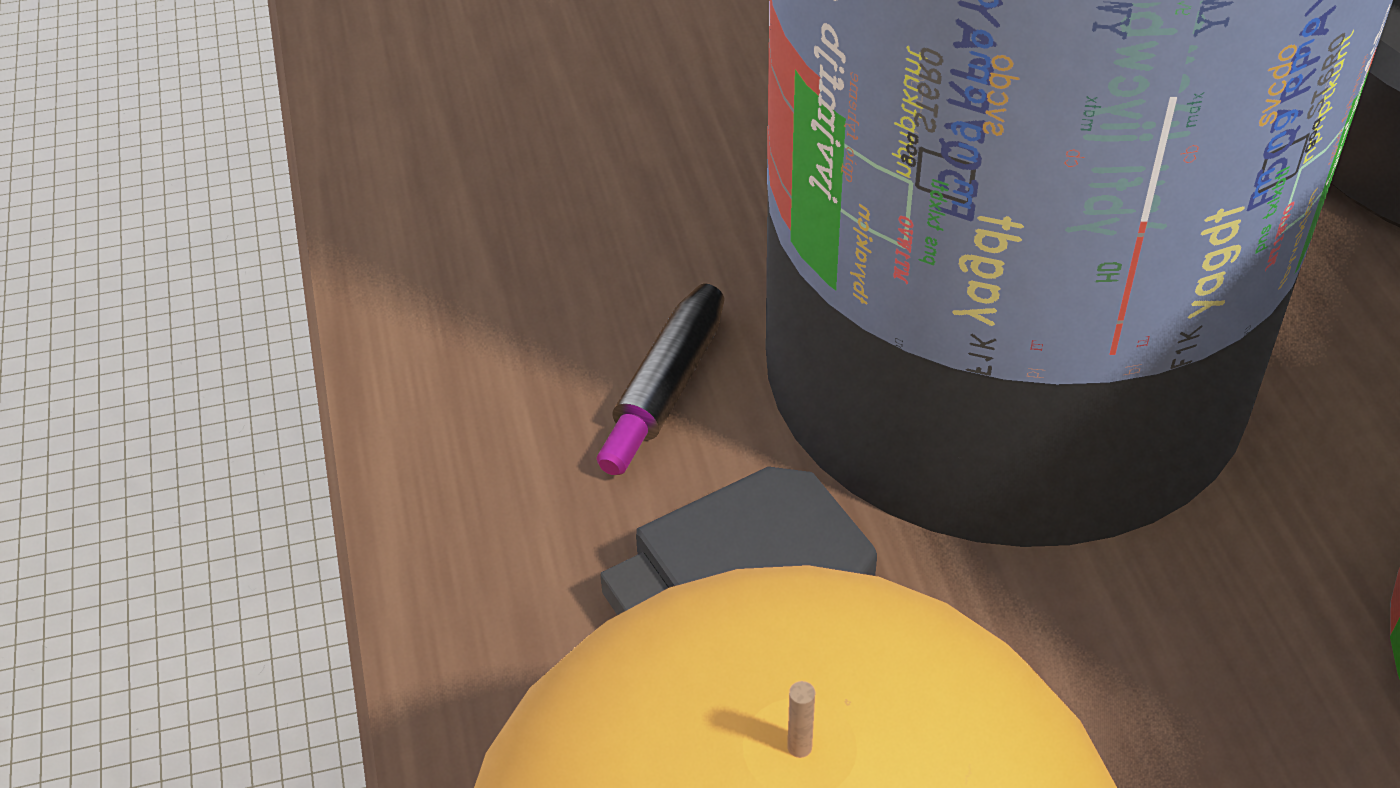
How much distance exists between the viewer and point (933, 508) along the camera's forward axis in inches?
10.71

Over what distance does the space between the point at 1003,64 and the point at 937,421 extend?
69mm

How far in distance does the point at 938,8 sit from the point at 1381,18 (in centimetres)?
6.3

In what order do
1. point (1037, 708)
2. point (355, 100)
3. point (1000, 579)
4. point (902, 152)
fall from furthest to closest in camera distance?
1. point (355, 100)
2. point (1000, 579)
3. point (902, 152)
4. point (1037, 708)

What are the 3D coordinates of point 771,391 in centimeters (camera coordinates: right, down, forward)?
(1.3, 0.0, 29.8)

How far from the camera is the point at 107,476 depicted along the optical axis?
143.2cm

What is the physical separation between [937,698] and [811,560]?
0.087m

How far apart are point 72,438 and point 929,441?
52.73 inches

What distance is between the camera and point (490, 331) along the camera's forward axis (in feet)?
1.017

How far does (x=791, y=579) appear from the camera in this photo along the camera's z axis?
18.9 centimetres

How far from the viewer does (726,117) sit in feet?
1.153

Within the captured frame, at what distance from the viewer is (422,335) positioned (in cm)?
31.0

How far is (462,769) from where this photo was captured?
248 mm

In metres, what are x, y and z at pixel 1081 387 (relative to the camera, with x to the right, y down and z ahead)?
(0.057, -0.001, 0.245)

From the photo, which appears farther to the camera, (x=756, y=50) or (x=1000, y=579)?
(x=756, y=50)

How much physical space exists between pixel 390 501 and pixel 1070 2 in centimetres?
14.6

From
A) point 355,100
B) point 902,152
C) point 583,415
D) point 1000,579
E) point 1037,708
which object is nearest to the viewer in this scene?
point 1037,708

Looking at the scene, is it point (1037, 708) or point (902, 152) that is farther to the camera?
point (902, 152)

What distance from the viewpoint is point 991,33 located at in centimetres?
20.3

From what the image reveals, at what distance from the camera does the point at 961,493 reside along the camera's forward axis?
26.7cm

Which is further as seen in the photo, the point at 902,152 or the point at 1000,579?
the point at 1000,579

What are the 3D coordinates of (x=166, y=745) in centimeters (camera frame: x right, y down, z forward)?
(-40.4, 26.6, 125.2)
